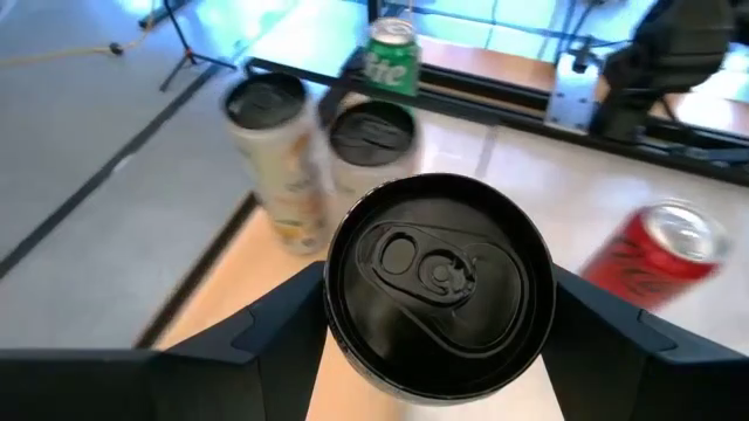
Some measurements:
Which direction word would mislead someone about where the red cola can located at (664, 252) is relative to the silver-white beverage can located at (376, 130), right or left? left
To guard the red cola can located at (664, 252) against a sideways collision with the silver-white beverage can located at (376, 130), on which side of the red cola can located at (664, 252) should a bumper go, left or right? left
